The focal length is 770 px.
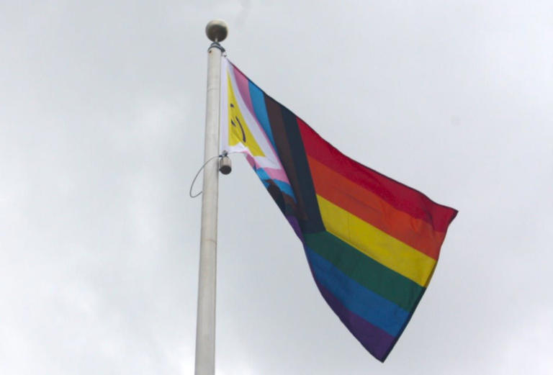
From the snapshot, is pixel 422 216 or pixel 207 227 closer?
pixel 207 227

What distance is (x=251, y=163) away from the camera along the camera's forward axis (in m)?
12.2

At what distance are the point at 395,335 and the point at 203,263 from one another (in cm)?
438

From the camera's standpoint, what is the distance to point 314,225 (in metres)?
13.3

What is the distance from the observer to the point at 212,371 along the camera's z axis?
9312 millimetres

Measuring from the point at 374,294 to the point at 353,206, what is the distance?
1.65 meters

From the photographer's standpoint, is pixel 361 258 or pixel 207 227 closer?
pixel 207 227

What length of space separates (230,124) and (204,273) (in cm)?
320

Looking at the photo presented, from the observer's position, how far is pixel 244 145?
41.1 ft

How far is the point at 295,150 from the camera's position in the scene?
44.9 ft

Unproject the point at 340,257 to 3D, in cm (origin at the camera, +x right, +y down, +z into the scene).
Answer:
(112, 121, 1336)

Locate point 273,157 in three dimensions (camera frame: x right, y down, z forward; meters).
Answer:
(-0.04, -0.51, 13.27)

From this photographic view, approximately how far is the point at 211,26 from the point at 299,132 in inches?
97.8

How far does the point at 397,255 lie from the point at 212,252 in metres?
4.58

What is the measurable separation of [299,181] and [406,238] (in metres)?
2.28

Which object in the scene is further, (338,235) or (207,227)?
(338,235)

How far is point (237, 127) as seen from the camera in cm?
1282

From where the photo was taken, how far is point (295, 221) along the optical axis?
12.8 metres

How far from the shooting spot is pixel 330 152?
14.2 m

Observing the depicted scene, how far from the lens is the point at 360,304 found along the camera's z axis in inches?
523

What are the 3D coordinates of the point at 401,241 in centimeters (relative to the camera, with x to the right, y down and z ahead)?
(226, 98, 1395)
